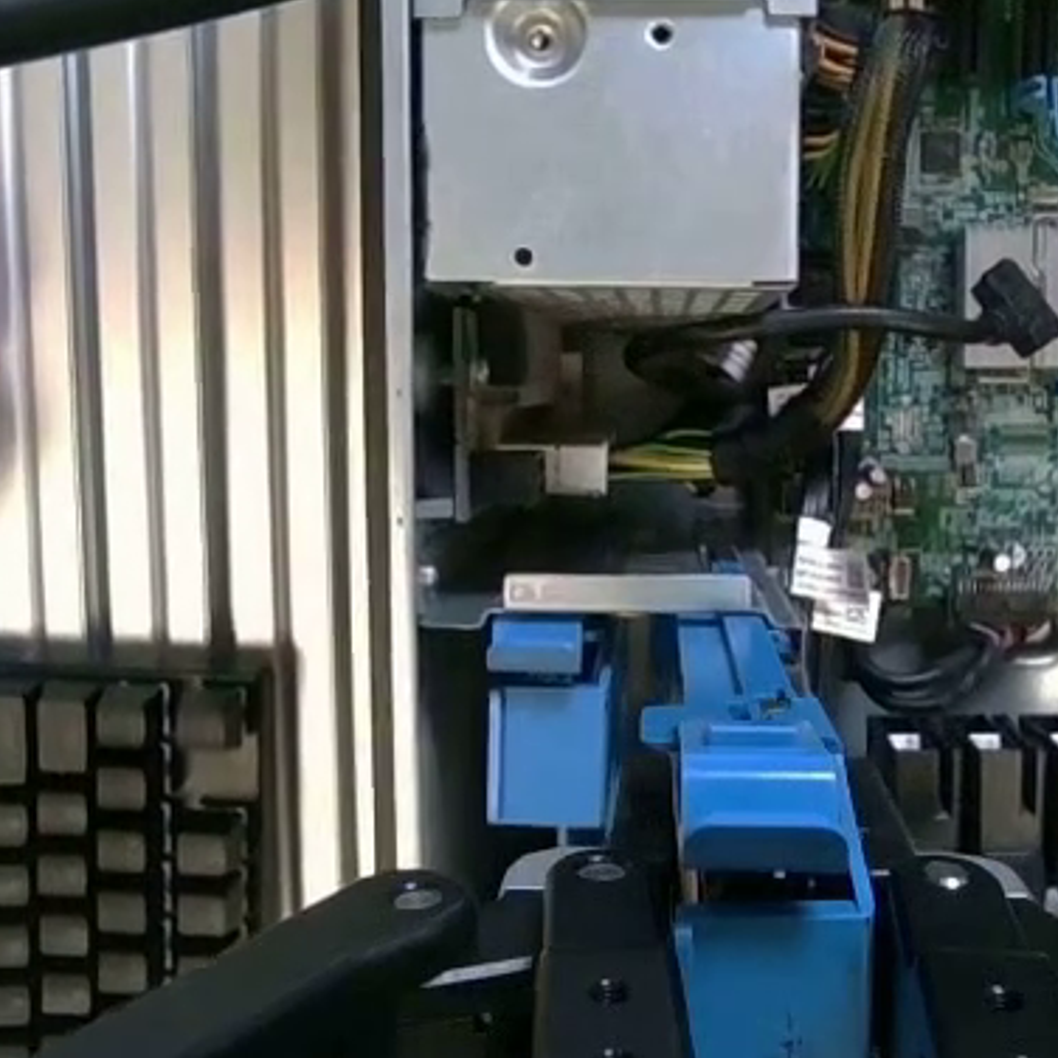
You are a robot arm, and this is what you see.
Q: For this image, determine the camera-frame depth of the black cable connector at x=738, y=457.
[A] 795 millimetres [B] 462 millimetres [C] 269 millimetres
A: [C] 269 millimetres
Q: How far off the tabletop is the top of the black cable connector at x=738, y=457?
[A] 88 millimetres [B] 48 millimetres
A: [A] 88 millimetres
